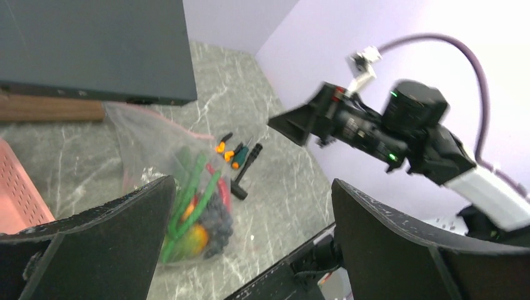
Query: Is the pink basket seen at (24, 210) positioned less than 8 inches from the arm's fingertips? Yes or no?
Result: no
